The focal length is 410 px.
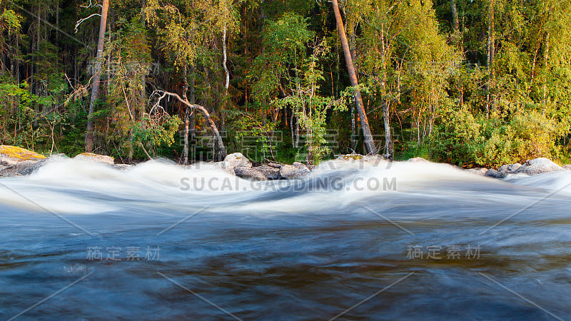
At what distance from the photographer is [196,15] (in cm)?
1609

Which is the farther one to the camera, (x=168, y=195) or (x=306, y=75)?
(x=306, y=75)

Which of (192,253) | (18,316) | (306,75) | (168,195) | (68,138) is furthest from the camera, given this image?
(68,138)

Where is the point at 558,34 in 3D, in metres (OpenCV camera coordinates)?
(9.88, -4.56, 14.75)

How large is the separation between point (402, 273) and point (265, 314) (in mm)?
1141

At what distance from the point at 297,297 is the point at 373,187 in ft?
18.4

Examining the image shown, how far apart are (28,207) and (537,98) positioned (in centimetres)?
1664

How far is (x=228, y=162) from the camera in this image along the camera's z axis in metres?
13.5

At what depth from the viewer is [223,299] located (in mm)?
2453

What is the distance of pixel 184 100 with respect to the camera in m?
16.0

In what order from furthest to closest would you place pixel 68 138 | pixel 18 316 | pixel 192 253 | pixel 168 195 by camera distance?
pixel 68 138 → pixel 168 195 → pixel 192 253 → pixel 18 316

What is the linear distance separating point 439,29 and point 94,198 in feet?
52.3

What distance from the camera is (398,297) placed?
8.11 feet

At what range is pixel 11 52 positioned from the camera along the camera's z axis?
19.5 metres

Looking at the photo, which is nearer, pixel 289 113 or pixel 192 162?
pixel 192 162

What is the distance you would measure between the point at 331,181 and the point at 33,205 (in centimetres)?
560

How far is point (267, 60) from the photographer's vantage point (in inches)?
646

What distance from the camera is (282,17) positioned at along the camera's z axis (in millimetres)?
17297

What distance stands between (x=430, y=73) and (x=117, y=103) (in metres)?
12.0

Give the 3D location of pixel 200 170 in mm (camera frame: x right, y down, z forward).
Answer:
(-2569, 293, 12375)

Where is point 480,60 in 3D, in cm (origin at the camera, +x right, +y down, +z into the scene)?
(889, -454, 1856)

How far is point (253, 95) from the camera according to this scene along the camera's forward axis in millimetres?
17312
